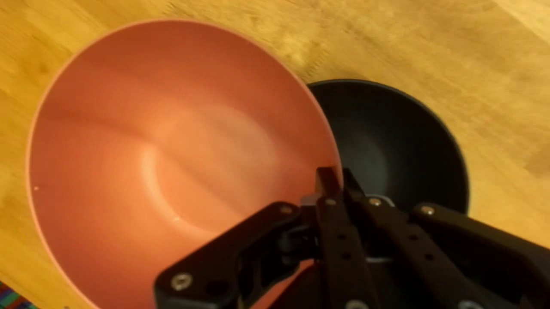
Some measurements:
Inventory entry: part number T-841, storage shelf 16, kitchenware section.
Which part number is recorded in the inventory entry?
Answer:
The recorded part number is T-841.
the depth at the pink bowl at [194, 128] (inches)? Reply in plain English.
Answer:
Along the camera's viewing axis, the pink bowl at [194, 128] is 8.9 inches out.
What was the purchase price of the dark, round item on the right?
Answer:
The photo cannot show that.
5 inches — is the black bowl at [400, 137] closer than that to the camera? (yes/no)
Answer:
no
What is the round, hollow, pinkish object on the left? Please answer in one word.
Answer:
Bowl
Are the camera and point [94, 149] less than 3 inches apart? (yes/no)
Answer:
no
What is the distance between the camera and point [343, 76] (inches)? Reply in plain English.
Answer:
The picture puts point [343, 76] at a depth of 10.4 inches.
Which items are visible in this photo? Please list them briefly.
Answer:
Pink bowl, black bowl, gripper, wooden surface
